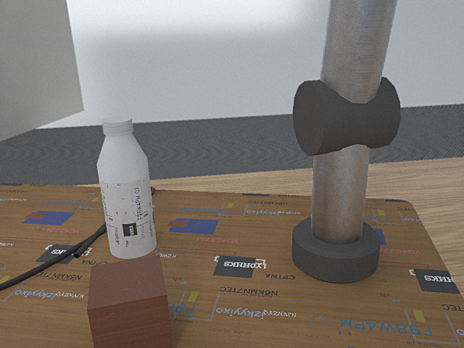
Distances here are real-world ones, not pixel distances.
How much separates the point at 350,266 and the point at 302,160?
3.084m

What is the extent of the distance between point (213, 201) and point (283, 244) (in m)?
0.151

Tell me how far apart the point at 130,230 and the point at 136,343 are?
0.500ft

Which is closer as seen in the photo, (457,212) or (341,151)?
(341,151)

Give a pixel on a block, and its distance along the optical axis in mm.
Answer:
(129, 304), 299 mm

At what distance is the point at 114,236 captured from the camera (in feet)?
1.476

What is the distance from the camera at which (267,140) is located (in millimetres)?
4015

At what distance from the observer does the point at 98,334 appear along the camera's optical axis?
30.1cm

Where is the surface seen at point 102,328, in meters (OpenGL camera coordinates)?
(-0.094, -0.112, -0.300)

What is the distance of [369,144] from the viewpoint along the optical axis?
374 mm

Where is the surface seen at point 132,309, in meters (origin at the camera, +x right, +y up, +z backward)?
(-0.073, -0.099, -0.301)

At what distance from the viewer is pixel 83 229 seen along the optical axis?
0.523 metres

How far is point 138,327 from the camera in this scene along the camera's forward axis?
0.308 meters

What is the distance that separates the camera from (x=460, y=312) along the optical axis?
0.359m

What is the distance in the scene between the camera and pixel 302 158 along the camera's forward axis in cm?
348.3

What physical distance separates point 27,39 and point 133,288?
196.41 inches

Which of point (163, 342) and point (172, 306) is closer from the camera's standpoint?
point (163, 342)

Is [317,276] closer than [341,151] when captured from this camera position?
No
